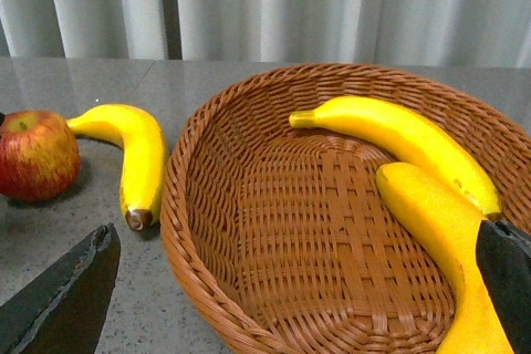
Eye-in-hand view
- right of the claw: the shallow woven wicker basket located at x=288, y=253?
- yes
- Lateral shift needed to align the end effector with the apple located at x=32, y=165 in millimetres?
- left 171 mm
- How far to the side of the end effector does the bright-yellow banana located at x=382, y=123 lie in millimetres?
- right 108 mm
- how far forward must the claw go to be level with the shallow woven wicker basket located at x=288, y=253
(Unit: millimetres)
- 139 mm
- How far must I push the gripper forward so the fingertips line up with the apple located at x=32, y=165 in millimetres?
- 197 mm
